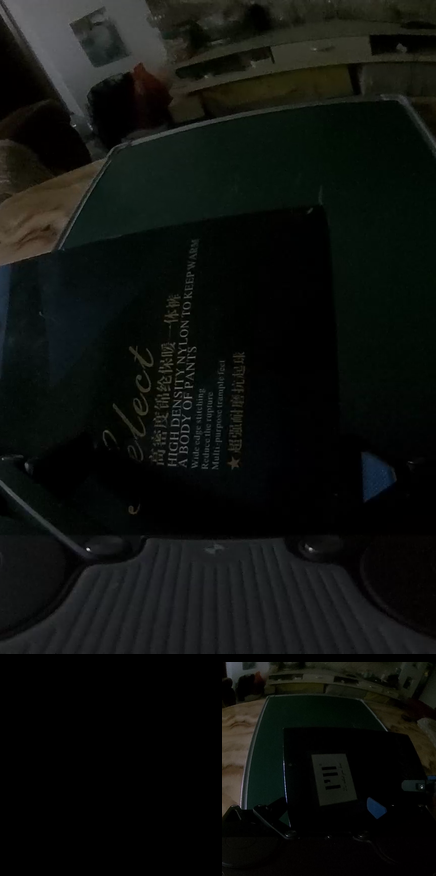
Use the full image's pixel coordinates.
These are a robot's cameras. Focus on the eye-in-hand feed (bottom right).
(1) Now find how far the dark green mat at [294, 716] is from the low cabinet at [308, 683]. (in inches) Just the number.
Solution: 55.5
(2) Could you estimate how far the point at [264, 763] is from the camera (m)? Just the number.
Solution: 0.309
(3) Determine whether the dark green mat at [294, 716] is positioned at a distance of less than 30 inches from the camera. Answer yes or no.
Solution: Yes
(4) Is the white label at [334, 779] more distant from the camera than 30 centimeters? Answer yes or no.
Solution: No
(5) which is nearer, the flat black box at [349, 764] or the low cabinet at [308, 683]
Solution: flat black box
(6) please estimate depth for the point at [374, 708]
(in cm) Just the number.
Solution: 66.0
